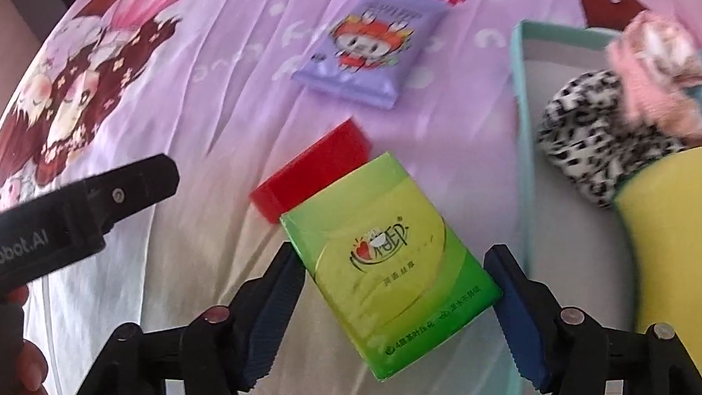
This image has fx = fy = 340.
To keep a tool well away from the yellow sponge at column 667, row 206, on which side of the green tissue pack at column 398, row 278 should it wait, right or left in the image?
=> left
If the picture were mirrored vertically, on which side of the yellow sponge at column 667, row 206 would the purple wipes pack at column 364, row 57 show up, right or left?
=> left
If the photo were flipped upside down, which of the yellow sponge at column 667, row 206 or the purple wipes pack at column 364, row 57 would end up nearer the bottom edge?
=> the purple wipes pack
